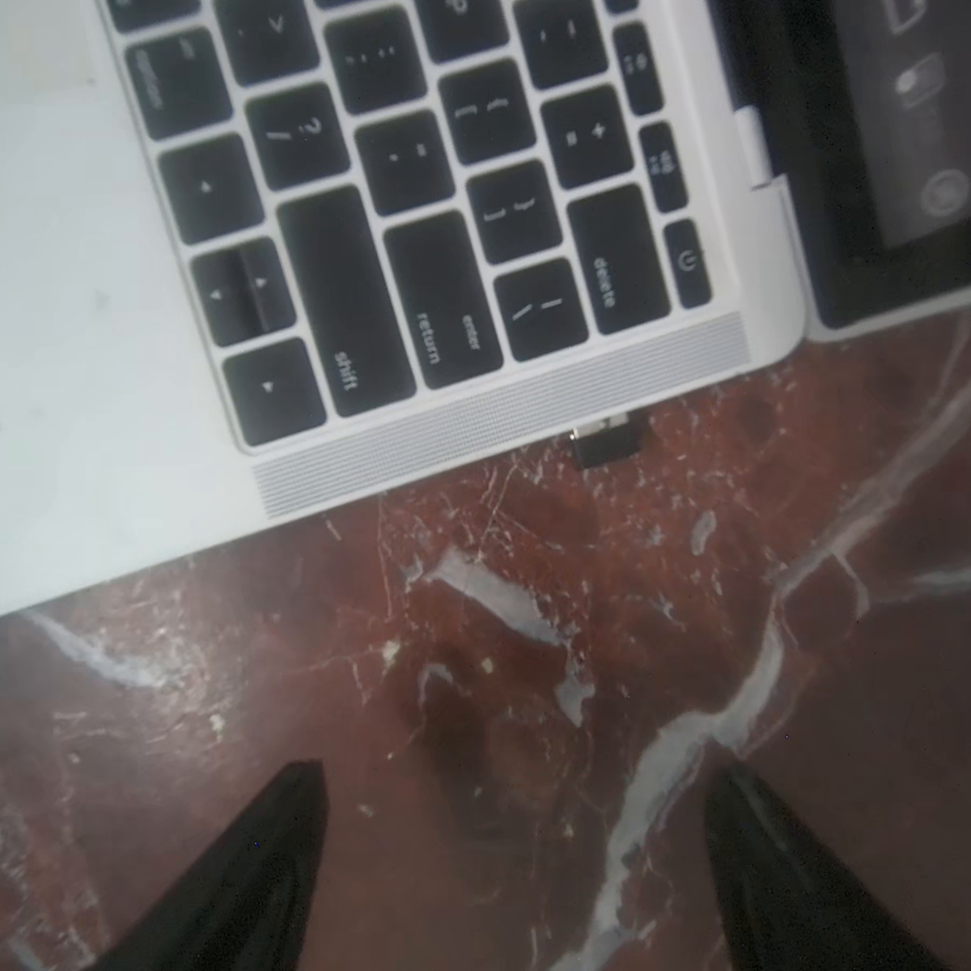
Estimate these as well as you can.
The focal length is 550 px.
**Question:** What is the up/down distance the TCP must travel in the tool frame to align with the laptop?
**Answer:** 74mm up

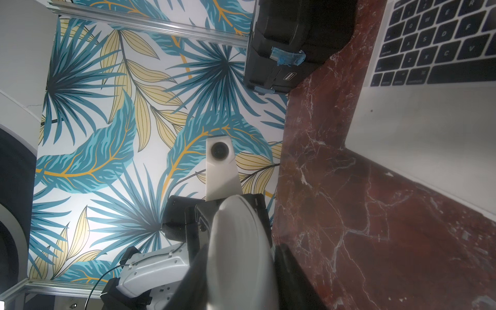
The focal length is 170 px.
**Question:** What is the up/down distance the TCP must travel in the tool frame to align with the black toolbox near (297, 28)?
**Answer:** 134mm up

